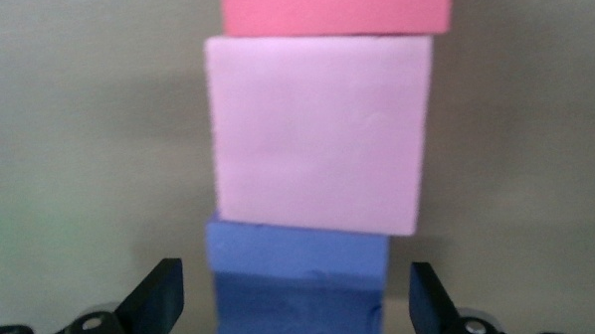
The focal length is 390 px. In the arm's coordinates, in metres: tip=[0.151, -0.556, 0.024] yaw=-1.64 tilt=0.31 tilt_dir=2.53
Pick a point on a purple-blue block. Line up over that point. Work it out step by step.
Purple-blue block: at (298, 305)
Going straight down, the gripper lands at: (297, 281)
Error right in the picture ≈ 0.007 m
Error up in the picture ≈ 0.017 m (as if seen from straight overhead; perspective puts the point's pixel below the landing spot)
Picture right, in the arm's axes = (cos(yaw), sin(yaw)) = (cos(-1.64), sin(-1.64)) = (-0.069, -0.998)
Picture up, in the arm's axes = (-sin(yaw), cos(yaw)) = (0.998, -0.069)
Move = error right × picture right + error up × picture up = 0.007 × (-0.069, -0.998) + 0.017 × (0.998, -0.069) = (0.016, -0.008) m
Goal = tip + move = (0.151, -0.556) + (0.016, -0.008) = (0.167, -0.564) m
Length of the move = √(0.016² + (-0.008)²) = 0.018 m
Lined up before moving (within 0.02 m)? 0.018 < 0.02, so yes
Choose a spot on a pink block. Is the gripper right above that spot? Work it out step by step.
Pink block: at (318, 131)
Going straight down, the gripper lands at: (297, 281)
Error right in the picture ≈ 0.015 m
Error up in the picture ≈ 0.078 m
Picture right, in the arm's axes = (cos(yaw), sin(yaw)) = (cos(-1.64), sin(-1.64)) = (-0.069, -0.998)
Picture up, in the arm's axes = (-sin(yaw), cos(yaw)) = (0.998, -0.069)
Move = error right × picture right + error up × picture up = 0.015 × (-0.069, -0.998) + 0.078 × (0.998, -0.069) = (0.077, -0.020) m
Goal = tip + move = (0.151, -0.556) + (0.077, -0.020) = (0.228, -0.576) m
Length of the move = √(0.077² + (-0.020)²) = 0.080 m
Lined up (within 0.02 m)? 0.080 ≥ 0.02, so no
